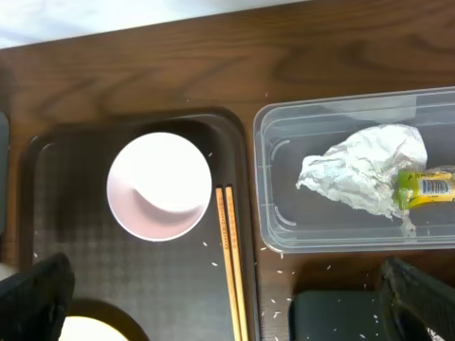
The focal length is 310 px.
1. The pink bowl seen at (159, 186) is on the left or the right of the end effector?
left
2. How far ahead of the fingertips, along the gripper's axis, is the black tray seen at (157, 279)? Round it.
21 centimetres
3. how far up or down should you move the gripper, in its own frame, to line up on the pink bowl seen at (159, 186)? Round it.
11 centimetres down
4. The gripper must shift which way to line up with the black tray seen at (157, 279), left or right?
left
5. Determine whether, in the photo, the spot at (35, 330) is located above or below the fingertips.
below
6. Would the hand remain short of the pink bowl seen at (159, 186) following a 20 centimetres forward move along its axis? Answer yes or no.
yes
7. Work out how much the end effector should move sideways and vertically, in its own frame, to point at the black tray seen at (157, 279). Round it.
8 centimetres left, then 21 centimetres down
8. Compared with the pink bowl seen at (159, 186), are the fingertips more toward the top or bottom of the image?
bottom
